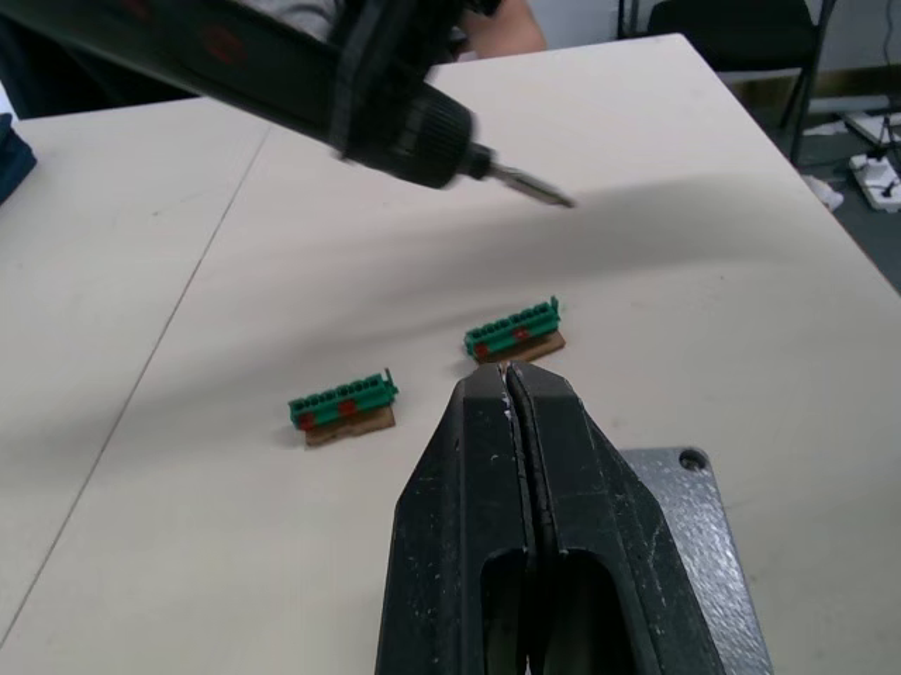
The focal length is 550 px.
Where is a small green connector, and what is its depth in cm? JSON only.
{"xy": [373, 393], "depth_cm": 24.3}
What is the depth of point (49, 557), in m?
0.23
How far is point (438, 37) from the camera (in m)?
0.21
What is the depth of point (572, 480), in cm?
6.4
